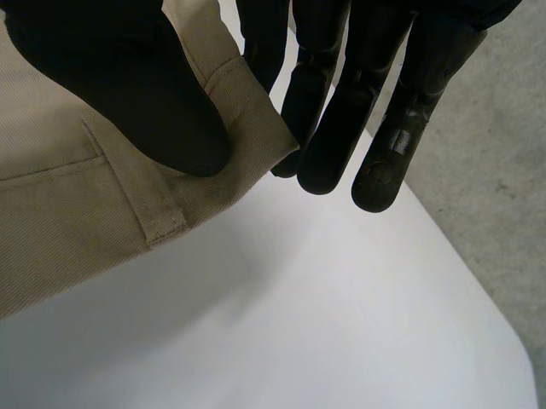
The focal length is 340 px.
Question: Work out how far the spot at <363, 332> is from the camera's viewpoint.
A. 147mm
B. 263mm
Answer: B

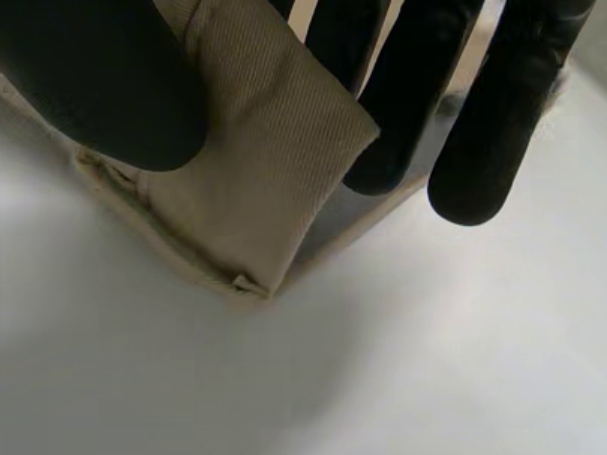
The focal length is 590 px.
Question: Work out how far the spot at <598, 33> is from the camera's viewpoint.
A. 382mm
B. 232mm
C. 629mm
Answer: C

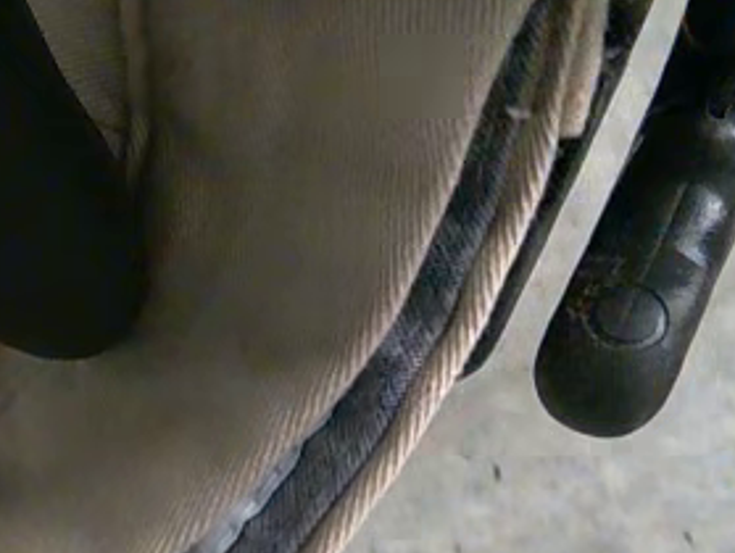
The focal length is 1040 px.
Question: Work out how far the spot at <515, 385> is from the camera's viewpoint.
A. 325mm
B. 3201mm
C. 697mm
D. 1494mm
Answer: C

